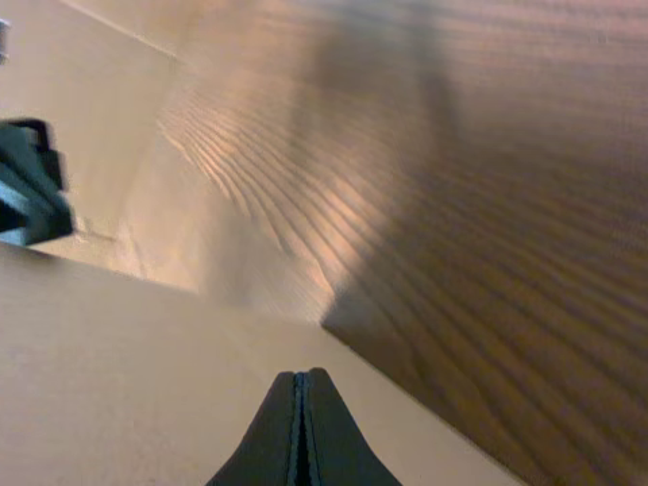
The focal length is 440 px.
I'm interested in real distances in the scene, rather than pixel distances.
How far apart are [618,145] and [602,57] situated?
0.147 feet

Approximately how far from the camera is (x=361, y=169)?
31.8 centimetres

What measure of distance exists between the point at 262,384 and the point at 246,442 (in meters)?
0.127

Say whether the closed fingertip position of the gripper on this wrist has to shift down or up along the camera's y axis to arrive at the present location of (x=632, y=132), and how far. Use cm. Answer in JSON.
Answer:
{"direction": "up", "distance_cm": 8.0}

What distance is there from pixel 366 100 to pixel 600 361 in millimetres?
231

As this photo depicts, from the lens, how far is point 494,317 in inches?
8.48

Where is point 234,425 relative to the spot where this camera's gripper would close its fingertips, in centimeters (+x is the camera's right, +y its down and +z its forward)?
(-2.5, 2.6, 4.8)

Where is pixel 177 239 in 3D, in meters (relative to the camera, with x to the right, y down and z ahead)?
(-0.202, -0.005, 0.594)

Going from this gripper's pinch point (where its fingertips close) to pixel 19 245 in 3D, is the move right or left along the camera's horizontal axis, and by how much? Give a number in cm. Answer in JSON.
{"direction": "left", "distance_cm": 14.3}

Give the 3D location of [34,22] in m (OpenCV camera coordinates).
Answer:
(-0.477, -0.364, 0.690)

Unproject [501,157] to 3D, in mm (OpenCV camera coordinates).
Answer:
(92, -45, 232)

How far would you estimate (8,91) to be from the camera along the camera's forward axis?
708 mm

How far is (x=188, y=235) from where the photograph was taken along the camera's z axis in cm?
56.4

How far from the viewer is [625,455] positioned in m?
0.165

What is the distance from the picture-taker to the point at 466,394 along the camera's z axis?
8.58 inches

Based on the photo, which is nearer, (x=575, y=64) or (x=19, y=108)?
(x=575, y=64)

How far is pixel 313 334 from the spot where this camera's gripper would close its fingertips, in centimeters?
19.5

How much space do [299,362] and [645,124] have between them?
18.6 cm

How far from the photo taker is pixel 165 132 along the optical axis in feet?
2.499

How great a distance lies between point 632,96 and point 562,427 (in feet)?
0.463

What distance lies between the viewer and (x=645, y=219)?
0.578 feet

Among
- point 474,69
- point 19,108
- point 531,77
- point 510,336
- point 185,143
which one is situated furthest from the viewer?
point 19,108

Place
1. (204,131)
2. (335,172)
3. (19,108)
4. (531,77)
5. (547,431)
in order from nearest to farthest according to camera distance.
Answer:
(547,431)
(531,77)
(335,172)
(204,131)
(19,108)

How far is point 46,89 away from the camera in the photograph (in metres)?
0.731

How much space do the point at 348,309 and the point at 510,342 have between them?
0.374ft

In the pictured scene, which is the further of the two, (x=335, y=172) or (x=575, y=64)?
(x=335, y=172)

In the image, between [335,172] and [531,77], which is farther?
[335,172]
